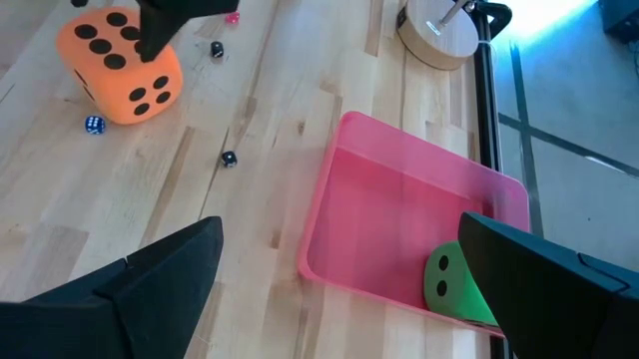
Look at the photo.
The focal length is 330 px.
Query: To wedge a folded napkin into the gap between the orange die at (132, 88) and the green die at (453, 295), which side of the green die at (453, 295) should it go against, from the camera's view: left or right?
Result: left
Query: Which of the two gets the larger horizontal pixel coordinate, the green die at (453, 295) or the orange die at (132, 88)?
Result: the green die
